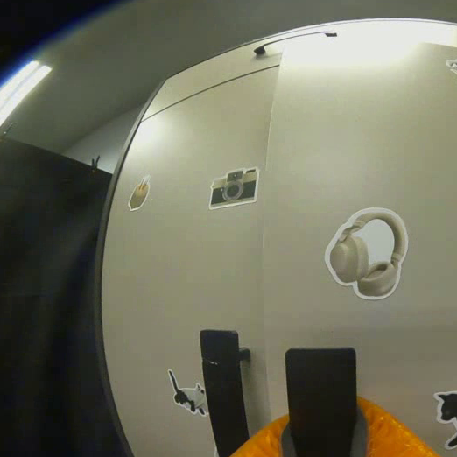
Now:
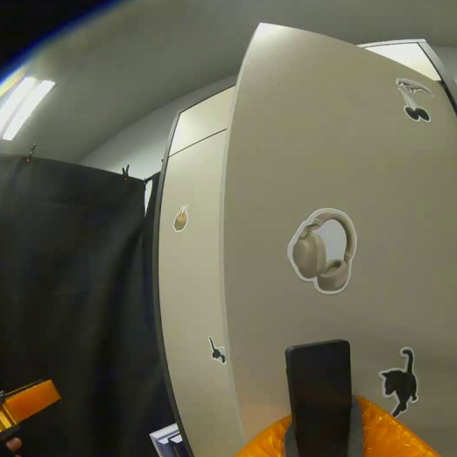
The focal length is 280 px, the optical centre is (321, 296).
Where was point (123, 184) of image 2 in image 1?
[90, 177]
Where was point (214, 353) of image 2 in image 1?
[178, 399]
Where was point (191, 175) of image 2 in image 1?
[163, 137]
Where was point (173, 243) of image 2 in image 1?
[125, 229]
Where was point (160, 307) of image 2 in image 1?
[102, 323]
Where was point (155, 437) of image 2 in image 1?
out of view
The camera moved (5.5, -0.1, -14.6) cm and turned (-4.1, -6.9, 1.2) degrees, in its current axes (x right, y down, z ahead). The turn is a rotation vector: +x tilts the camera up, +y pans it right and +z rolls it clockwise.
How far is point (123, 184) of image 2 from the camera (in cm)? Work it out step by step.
Match in image 1: (90, 177)
Lens distortion: too large to triangulate
Depth ~ 93.0 cm
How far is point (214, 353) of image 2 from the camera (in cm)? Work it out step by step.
Match in image 1: (178, 399)
Lens distortion: too large to triangulate
Depth ~ 39.4 cm
